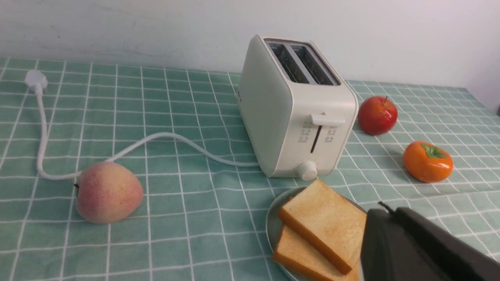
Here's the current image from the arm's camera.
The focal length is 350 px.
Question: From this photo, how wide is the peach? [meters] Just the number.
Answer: 0.079

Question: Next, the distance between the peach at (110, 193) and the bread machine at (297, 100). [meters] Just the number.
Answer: 0.269

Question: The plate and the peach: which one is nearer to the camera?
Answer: peach

